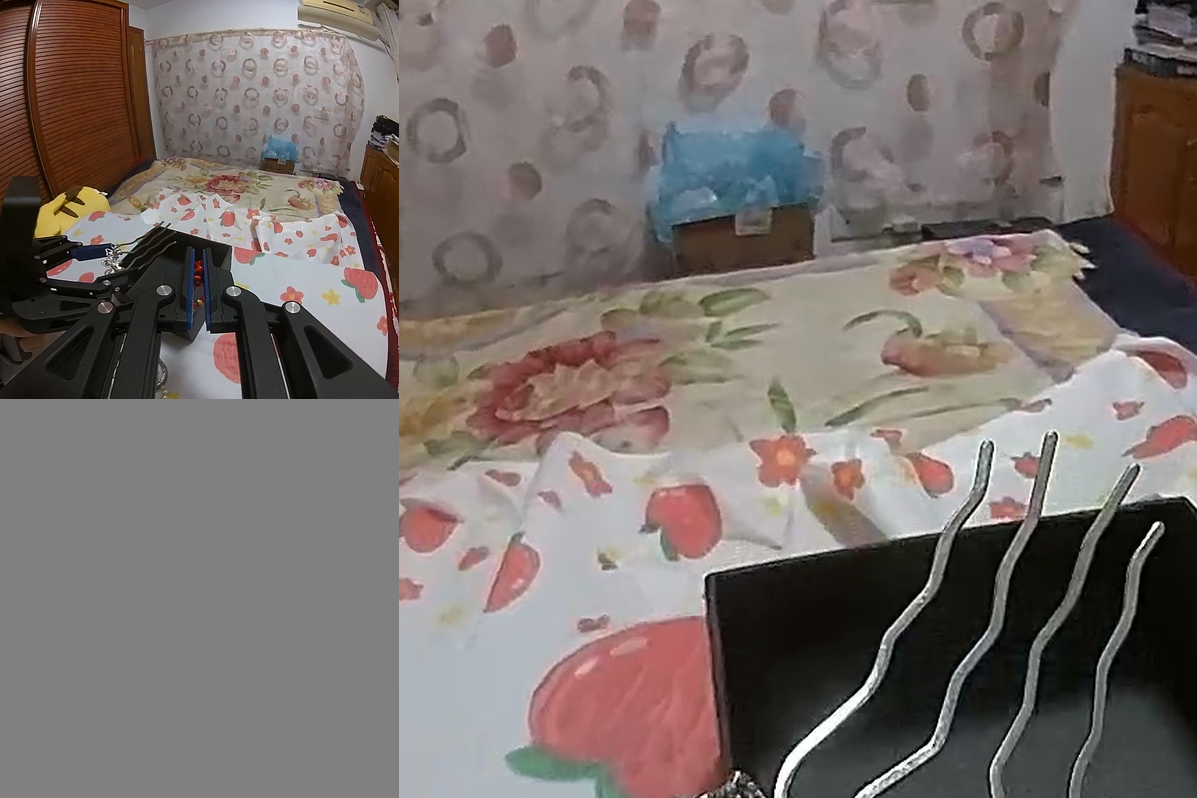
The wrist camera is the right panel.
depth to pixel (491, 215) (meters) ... 1.88
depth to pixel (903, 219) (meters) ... 2.07
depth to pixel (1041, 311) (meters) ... 1.15
